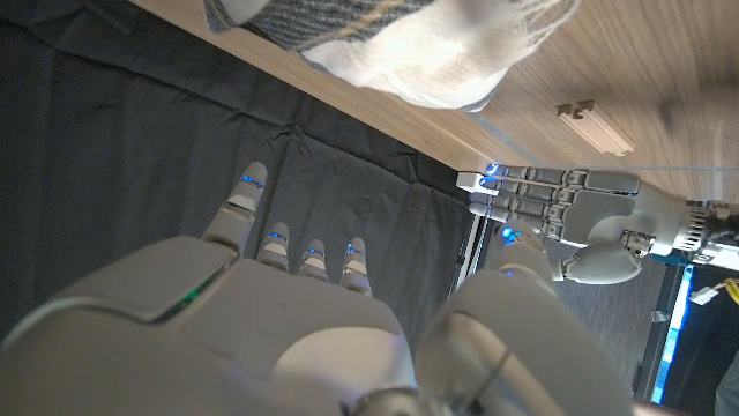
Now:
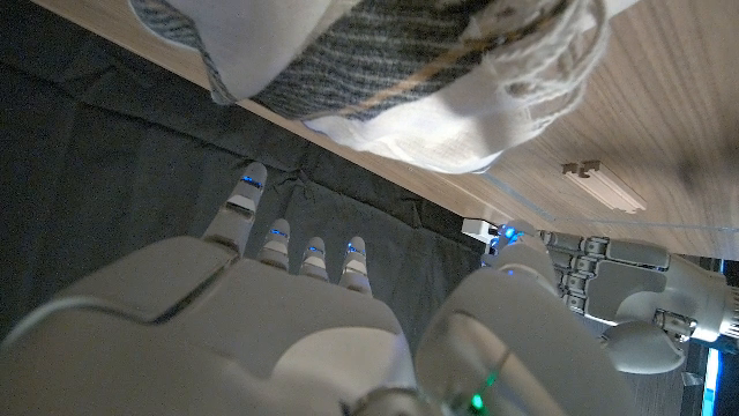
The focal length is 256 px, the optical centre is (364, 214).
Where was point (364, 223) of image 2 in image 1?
[360, 179]
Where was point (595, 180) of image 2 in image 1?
[587, 121]
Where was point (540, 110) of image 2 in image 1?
[536, 21]
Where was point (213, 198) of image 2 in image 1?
[206, 156]
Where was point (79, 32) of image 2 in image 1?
out of view
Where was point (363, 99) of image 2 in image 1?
[364, 13]
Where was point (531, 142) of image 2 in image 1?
[528, 81]
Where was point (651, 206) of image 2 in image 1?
[640, 147]
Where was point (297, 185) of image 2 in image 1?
[291, 140]
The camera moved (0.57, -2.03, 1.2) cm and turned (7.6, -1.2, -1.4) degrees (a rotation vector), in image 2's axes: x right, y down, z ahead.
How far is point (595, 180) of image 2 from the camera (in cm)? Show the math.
Same point in image 1: (587, 121)
Lens distortion: small, but non-square pixels can throw off triangulation
Depth by eye ≈ 33.8 cm
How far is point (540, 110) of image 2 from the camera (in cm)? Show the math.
Same point in image 1: (536, 21)
Lens distortion: small, but non-square pixels can throw off triangulation
Depth by eye ≈ 11.6 cm
